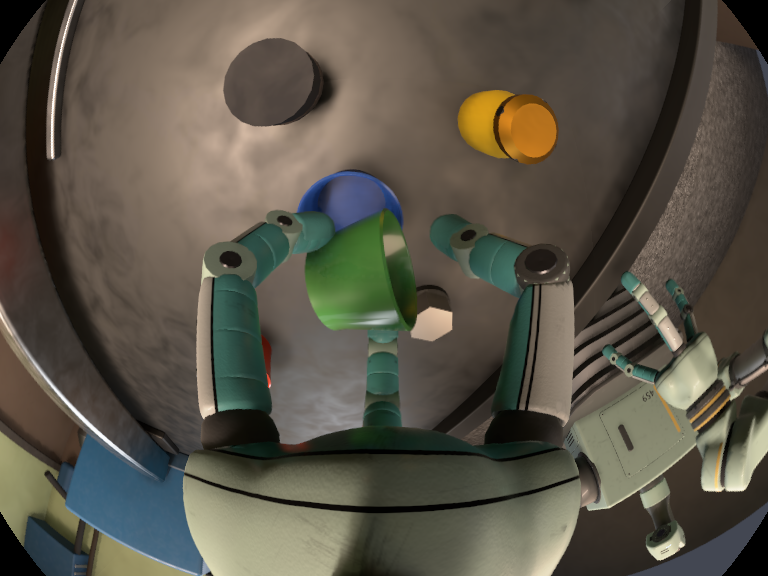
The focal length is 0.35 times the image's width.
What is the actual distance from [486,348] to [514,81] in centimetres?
33.4

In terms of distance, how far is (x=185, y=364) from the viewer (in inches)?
13.90

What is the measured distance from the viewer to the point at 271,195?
21.4 cm

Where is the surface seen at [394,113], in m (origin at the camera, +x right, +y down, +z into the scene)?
(0.008, -0.139, 0.182)

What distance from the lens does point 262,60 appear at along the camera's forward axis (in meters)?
0.118

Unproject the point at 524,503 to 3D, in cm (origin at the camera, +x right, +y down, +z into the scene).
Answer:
(2.1, 3.2, 2.7)

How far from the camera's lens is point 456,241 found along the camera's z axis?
100 mm

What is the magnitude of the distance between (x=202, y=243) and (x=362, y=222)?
0.218 meters

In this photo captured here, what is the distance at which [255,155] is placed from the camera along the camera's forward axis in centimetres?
19.1

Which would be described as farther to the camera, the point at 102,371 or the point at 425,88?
the point at 102,371

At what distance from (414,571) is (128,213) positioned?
362 mm

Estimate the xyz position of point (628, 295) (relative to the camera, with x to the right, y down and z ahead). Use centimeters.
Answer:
(50.8, 1.6, 39.2)

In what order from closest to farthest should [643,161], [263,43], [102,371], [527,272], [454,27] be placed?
[527,272]
[263,43]
[454,27]
[643,161]
[102,371]

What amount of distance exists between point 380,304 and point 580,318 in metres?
0.330

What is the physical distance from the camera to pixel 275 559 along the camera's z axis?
0.061ft

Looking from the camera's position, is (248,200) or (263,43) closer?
(263,43)

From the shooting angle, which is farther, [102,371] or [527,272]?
[102,371]

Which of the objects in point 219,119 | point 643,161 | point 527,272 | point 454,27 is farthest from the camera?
point 643,161

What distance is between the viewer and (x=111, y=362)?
35.8 cm

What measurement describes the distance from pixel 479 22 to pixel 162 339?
1.811ft

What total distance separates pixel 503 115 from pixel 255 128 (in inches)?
7.37

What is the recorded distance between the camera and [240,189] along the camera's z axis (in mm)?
207

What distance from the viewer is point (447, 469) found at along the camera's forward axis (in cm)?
2.5
